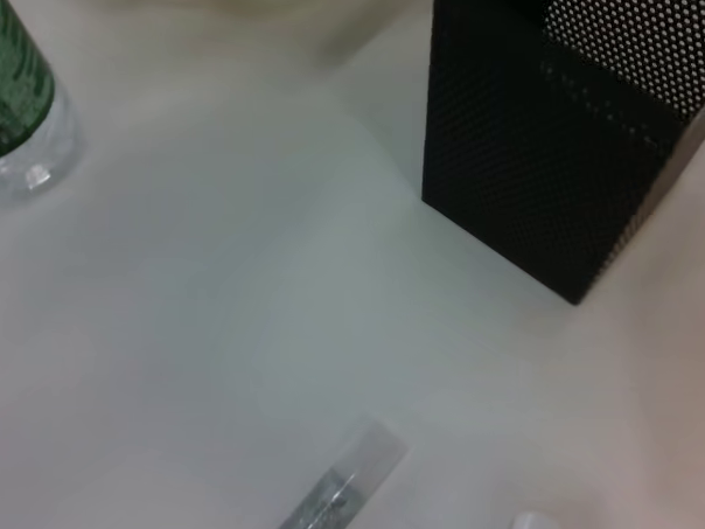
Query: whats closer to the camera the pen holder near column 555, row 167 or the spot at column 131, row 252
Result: pen holder near column 555, row 167
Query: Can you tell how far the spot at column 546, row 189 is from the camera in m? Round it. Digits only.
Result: 0.21
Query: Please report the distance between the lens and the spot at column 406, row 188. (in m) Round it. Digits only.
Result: 0.28
